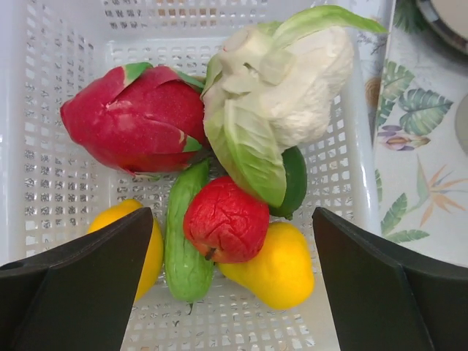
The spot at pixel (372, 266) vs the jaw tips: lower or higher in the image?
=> The spot at pixel (372, 266) is lower in the image.
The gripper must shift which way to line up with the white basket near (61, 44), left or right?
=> I'm going with left.
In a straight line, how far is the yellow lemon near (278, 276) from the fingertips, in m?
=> It measures 0.106 m.
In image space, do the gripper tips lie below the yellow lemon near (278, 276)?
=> No.
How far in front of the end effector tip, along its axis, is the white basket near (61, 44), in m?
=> It's 0.168 m.
